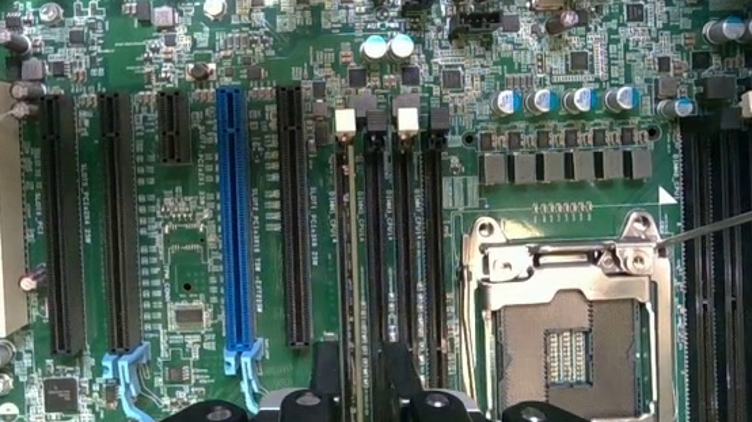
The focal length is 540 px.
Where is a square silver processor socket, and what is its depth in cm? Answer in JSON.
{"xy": [568, 330], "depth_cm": 19.0}
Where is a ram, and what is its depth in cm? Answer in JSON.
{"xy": [349, 235], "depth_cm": 19.0}
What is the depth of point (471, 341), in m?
0.190
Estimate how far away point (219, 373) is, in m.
0.192
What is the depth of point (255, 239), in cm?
19.2
